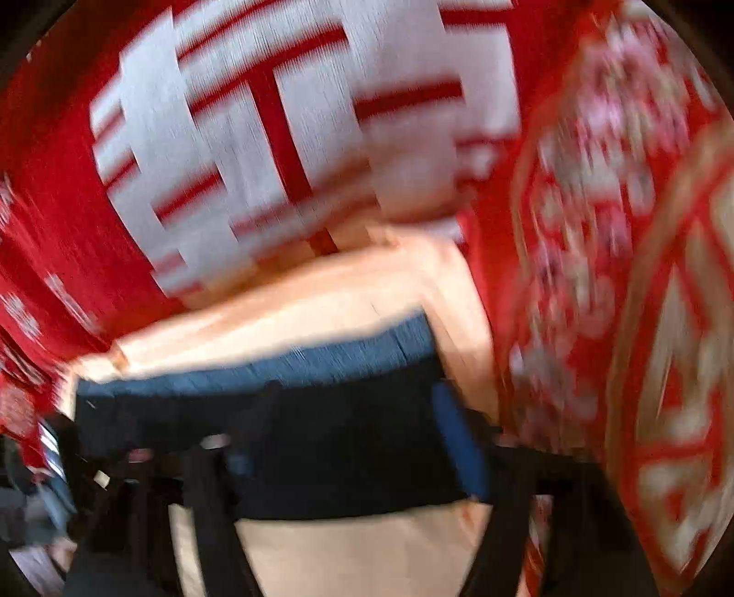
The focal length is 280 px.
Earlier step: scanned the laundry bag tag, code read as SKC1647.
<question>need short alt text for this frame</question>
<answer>Wrist camera view of dark fabric on a peach cloth beside patterned red fabrics.</answer>
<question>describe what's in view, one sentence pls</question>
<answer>A dark black and blue piece of fabric lies on a peach-orange cloth, surrounded by red fabric with white, gold and floral patterns, with gripper fingers at the bottom edge.</answer>
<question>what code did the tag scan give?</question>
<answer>SKC1647</answer>
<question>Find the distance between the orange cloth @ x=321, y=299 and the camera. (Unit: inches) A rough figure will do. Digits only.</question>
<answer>11</answer>
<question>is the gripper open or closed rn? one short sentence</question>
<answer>The gripper is open.</answer>
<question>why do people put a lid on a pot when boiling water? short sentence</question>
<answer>A lid traps heat so the water boils faster.</answer>
